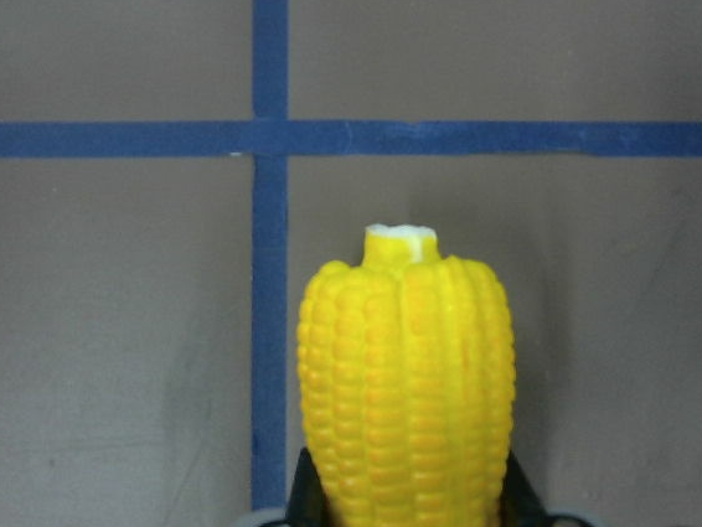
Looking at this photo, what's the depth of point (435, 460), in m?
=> 0.114 m
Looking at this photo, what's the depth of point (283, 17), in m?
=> 0.163 m
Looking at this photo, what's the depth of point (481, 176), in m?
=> 0.163 m
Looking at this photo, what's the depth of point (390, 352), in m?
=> 0.115 m
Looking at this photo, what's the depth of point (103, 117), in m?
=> 0.163 m
